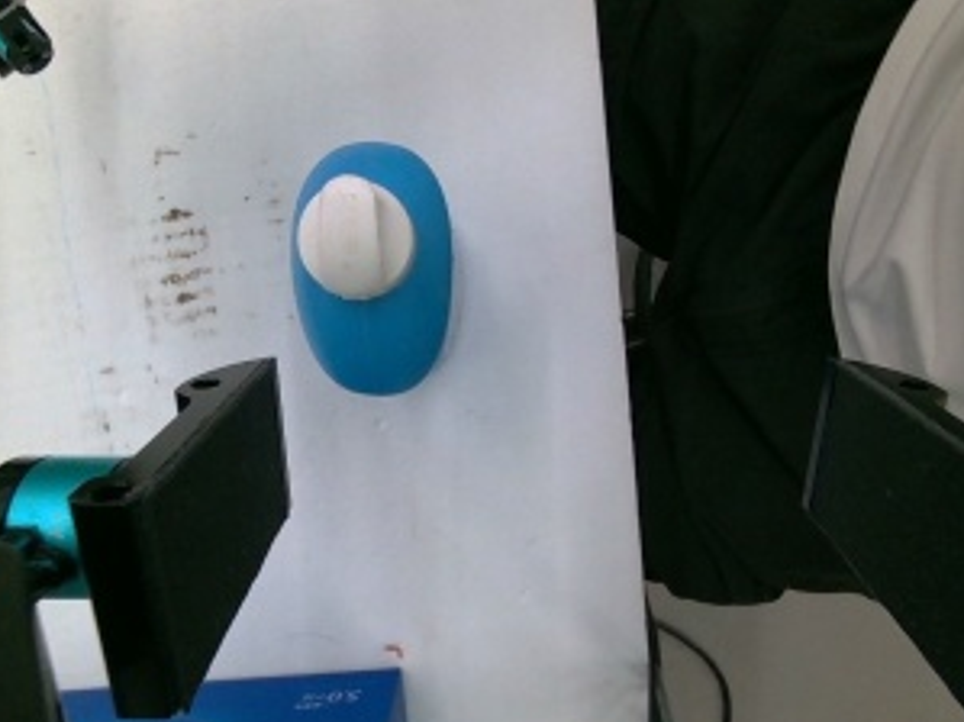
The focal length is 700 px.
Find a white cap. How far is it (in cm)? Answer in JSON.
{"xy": [356, 233], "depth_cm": 19.1}
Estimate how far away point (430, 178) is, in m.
0.224
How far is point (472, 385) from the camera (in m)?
0.394
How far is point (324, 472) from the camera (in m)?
0.397
